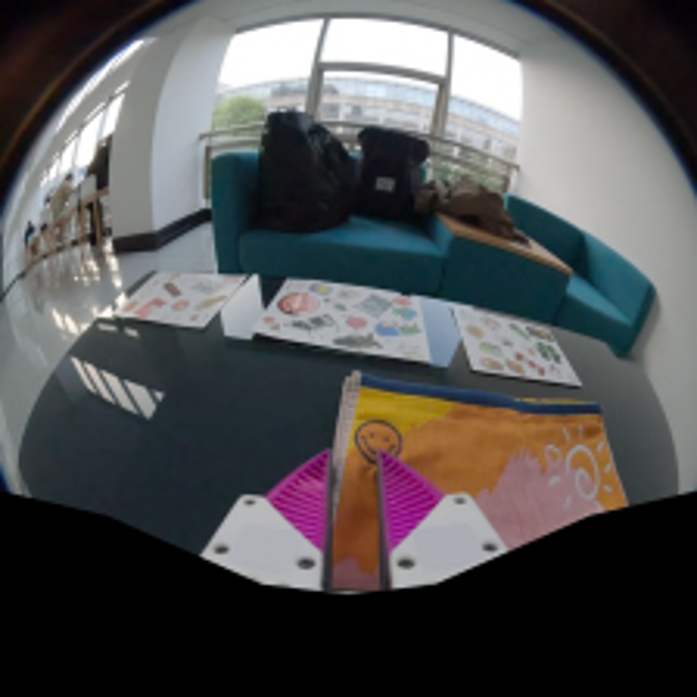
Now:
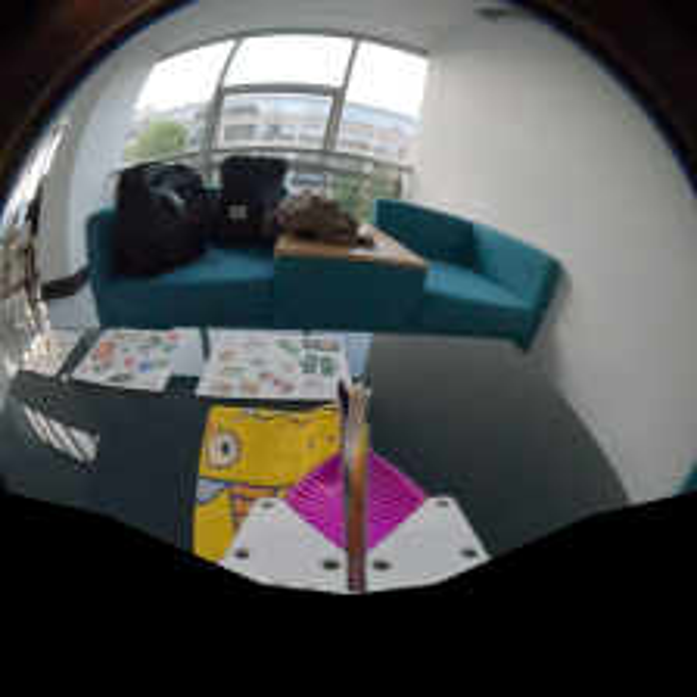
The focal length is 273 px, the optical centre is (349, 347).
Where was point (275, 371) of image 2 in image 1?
[524, 354]
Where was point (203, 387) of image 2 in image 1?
[475, 362]
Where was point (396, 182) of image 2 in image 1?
[504, 177]
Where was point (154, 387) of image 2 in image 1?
[417, 357]
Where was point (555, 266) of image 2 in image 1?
[651, 290]
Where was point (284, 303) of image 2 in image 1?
[453, 284]
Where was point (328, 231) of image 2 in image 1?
[493, 222]
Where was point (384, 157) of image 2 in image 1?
[490, 150]
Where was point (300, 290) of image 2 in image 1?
[471, 274]
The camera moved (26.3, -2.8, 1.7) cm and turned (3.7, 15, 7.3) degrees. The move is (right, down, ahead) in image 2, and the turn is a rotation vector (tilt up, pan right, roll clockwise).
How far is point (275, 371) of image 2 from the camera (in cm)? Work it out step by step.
Same point in image 1: (524, 354)
Lens distortion: too large to triangulate
Depth by eye ≈ 37.2 cm
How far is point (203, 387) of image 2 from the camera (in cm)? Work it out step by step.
Same point in image 1: (475, 362)
Lens distortion: too large to triangulate
Depth by eye ≈ 32.0 cm
